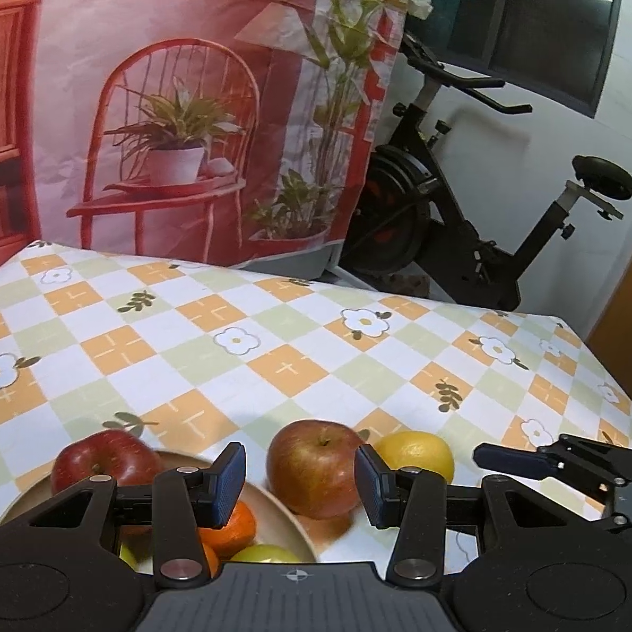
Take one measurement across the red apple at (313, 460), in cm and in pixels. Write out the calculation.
Actual size ≈ 6.0 cm
Edge pixels: (311, 517), (316, 419)
Apparent size = √((316 - 311)² + (517 - 419)²) = 98 px
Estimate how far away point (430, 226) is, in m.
1.268
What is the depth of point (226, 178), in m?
0.872
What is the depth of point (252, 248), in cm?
108.2
